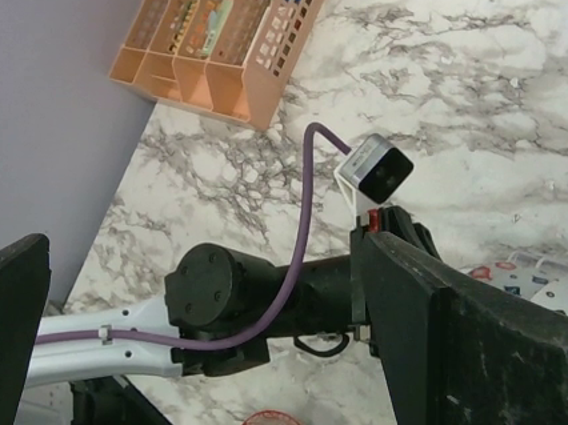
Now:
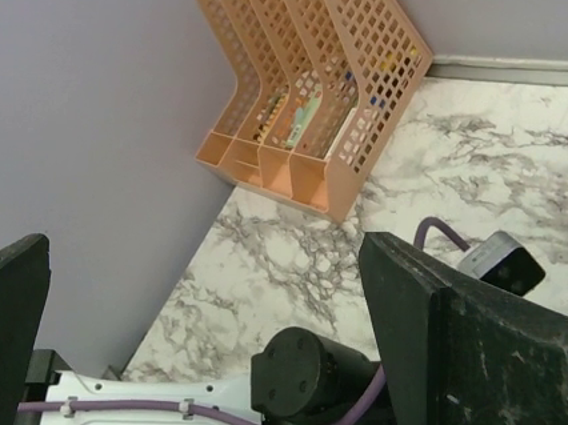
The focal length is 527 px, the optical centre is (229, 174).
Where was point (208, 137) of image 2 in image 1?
[120, 53]
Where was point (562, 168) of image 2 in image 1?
[478, 53]
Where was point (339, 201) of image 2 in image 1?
[261, 108]
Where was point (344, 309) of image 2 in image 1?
[274, 218]
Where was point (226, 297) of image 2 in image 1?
[157, 219]
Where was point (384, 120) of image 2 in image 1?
[301, 17]
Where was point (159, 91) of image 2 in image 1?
[57, 6]
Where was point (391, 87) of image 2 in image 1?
out of view
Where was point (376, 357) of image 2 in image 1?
[308, 262]
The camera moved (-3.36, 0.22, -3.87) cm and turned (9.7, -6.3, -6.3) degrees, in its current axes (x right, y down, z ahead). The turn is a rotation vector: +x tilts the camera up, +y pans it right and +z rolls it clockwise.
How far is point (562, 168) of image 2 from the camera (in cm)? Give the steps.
In image 1: (478, 53)
Lens distortion: small
Without the rotation = (478, 53) rotated by (-9.7, 6.3, 6.3) degrees = (555, 172)
Shift in x = 555 - 562 = -7 px, too small to triangulate
Depth ≈ 61.9 cm
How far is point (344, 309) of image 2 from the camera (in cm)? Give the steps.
In image 1: (274, 218)
Lens distortion: small
Without the rotation = (274, 218) rotated by (-9.7, 6.3, 6.3) degrees = (325, 320)
Shift in x = 325 - 344 = -19 px
Pixels from centre = 325 - 229 = 96 px
Depth = (focal length · move right - pixels from centre · move ahead) / shift = (527 · (-3.36) - 96 · (-3.87)) / (-19) = (-1770.72 - (-371.52)) / (-19) = -1399.2 / (-19) = 73.6 cm
